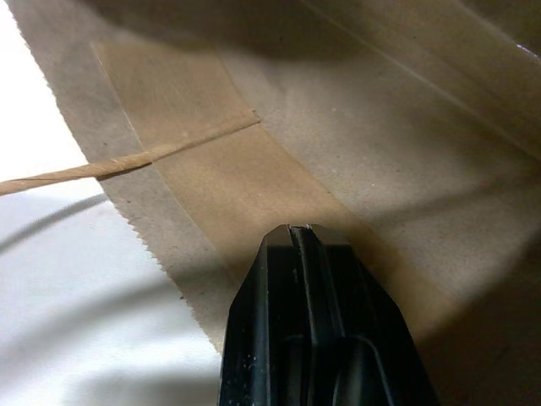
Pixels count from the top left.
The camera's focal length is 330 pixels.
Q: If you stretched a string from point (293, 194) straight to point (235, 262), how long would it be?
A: 3 cm
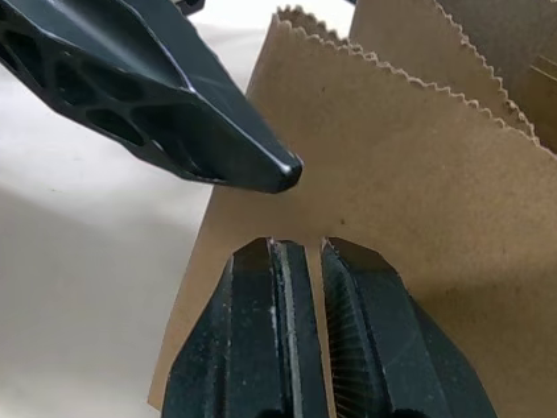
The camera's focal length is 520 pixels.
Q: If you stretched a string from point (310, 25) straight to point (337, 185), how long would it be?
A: 3 cm
